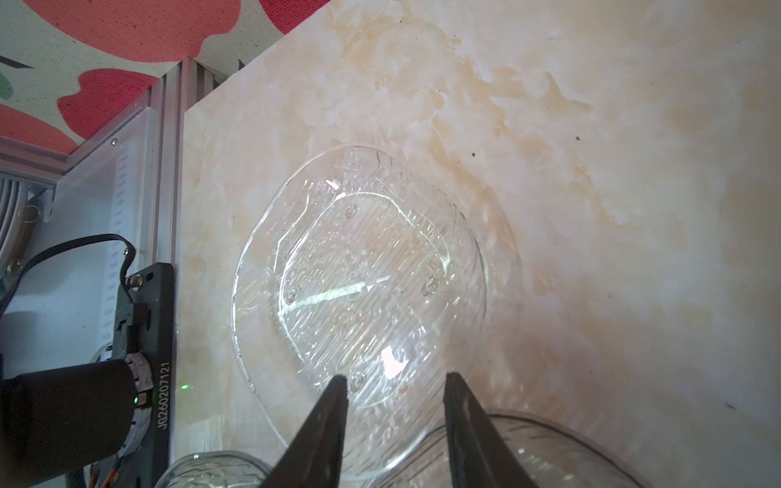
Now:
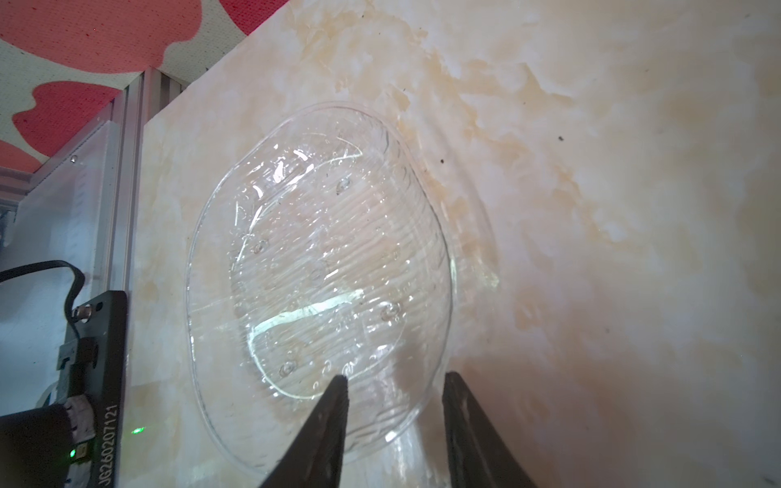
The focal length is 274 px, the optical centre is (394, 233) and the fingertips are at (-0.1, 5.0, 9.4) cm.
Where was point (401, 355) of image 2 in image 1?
[436, 320]
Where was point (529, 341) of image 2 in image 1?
[545, 304]
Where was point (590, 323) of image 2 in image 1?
[596, 289]
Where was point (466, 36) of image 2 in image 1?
[497, 45]
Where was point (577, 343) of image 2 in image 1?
[585, 305]
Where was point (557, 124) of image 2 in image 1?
[575, 126]
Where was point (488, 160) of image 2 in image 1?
[514, 155]
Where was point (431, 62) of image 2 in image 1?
[464, 67]
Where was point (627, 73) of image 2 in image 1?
[636, 85]
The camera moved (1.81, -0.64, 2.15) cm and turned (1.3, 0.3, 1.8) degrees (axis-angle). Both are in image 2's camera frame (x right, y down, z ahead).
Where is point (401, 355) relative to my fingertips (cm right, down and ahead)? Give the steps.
In image 1: (436, 320)
Lens distortion: small
Without the rotation = (436, 320) rotated by (-1.3, -0.3, -1.8) degrees = (438, 325)
Parallax in x = 438 - 401 = 37 px
Pixels from centre = 438 - 394 = 44 px
Depth = (focal length * move right - pixels from centre * move ahead) / parallax = (274 * 1.81 - 44 * 2.15) / 37 = (495.94 - 94.6) / 37 = 401.34 / 37 = 10.8 cm
Right of the camera ~ 0.3 cm
Down from the camera ~ 4.5 cm
Offset = (right, down, depth) - fingertips = (0.3, 4.5, 10.8) - (-0.1, 5.0, 9.4) = (0.4, -0.5, 1.4) cm
Between the fingers? maybe
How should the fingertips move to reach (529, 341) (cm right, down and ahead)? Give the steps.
In image 1: (545, 304)
Lens distortion: small
Without the rotation = (545, 304) rotated by (-1.3, -0.3, -1.8) degrees = (546, 306)
Parallax in y = 306 - 341 = -35 px
Pixels from centre = 306 - 233 = 73 px
Depth = (focal length * move down - pixels from centre * move ahead) / parallax = (274 * (-0.64) - 73 * 2.15) / (-35) = (-175.36 - 156.95) / (-35) = -332.31 / (-35) = 9.5 cm
Right of the camera ~ 4.7 cm
Down from the camera ~ 3.5 cm
Offset = (right, down, depth) - fingertips = (4.7, 3.5, 9.5) - (-0.1, 5.0, 9.4) = (4.8, -1.5, 0.1) cm
Between the fingers? maybe
